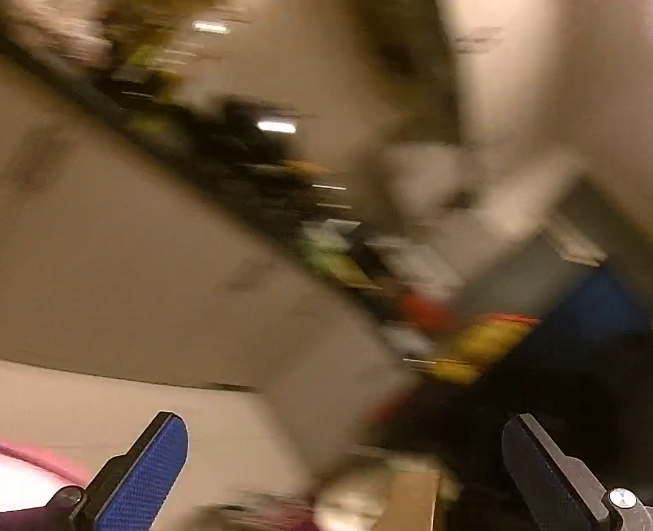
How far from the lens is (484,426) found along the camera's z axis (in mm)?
470

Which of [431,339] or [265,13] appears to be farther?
[431,339]

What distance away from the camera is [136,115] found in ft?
2.277

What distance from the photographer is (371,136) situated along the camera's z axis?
180.8cm

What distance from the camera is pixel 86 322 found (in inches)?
37.17

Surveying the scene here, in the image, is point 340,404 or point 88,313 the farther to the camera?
point 340,404

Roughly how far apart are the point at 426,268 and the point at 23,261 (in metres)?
2.099

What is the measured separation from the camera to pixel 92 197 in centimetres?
71.1

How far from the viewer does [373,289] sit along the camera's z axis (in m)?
1.949

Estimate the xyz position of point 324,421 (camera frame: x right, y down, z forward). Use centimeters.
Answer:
(-1.5, 74.4, 172.6)

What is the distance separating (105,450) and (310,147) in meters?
1.433

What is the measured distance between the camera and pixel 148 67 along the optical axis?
73.0 cm

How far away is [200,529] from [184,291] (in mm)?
767

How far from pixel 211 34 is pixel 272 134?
36.0 cm

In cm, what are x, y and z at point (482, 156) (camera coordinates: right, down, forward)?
(86.8, -62.9, 197.2)

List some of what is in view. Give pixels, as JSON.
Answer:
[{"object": "blurred counter", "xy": [252, 168]}]

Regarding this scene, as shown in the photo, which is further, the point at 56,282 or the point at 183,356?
the point at 183,356

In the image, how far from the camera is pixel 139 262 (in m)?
0.927
